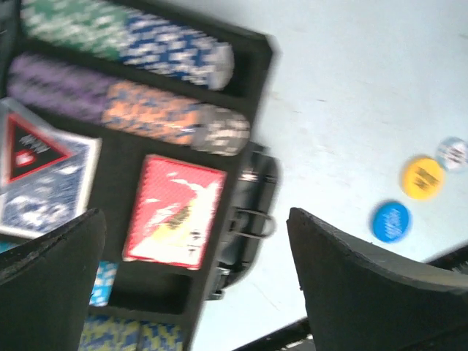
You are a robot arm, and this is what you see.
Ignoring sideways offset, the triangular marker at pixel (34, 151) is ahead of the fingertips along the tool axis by 8.2 centimetres.
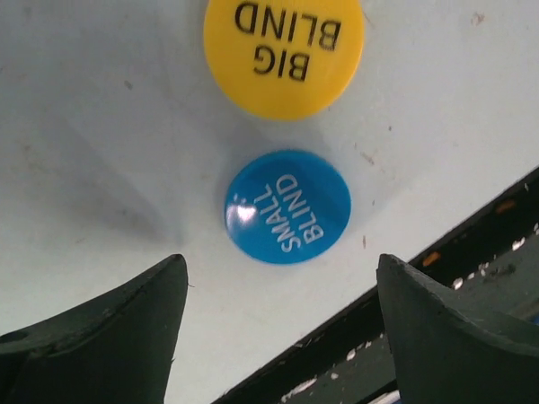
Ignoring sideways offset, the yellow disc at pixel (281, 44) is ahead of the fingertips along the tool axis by 3.5 centimetres.
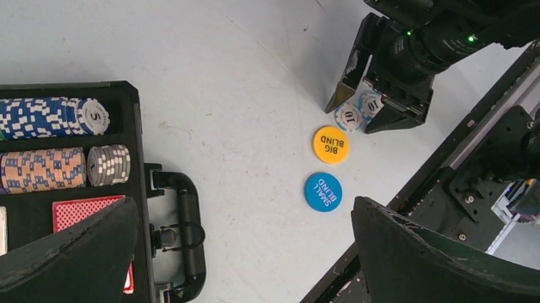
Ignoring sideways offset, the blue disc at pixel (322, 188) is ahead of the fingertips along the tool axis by 18.9 centimetres.
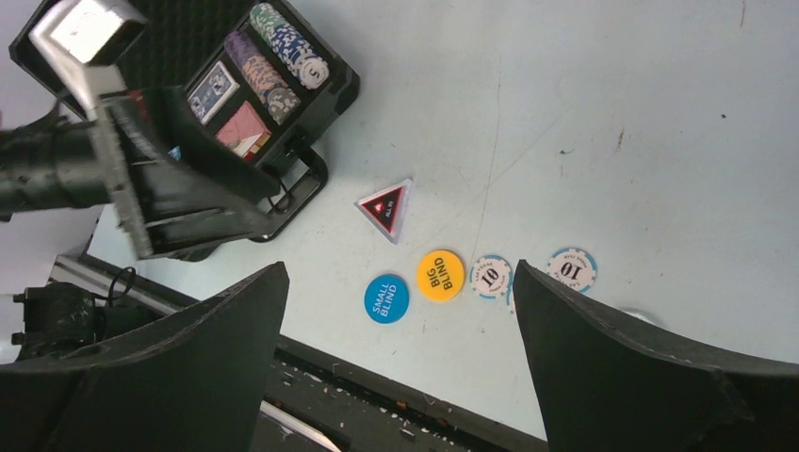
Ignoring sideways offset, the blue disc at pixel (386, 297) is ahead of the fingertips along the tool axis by 12.7 centimetres.
